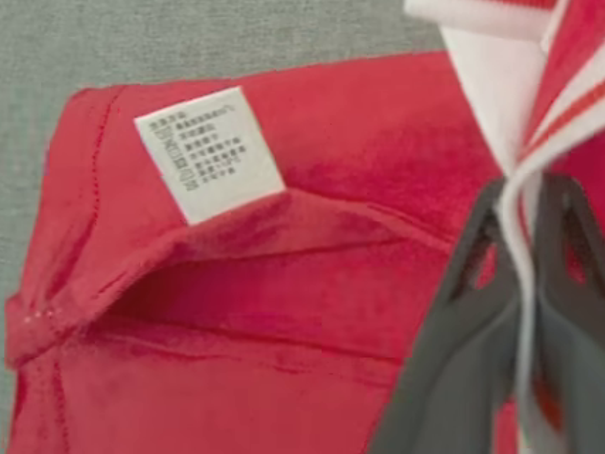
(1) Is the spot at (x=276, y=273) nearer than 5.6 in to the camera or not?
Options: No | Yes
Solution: No
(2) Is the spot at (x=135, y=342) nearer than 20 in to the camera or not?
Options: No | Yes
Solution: Yes
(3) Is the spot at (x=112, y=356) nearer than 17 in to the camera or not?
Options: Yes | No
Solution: Yes
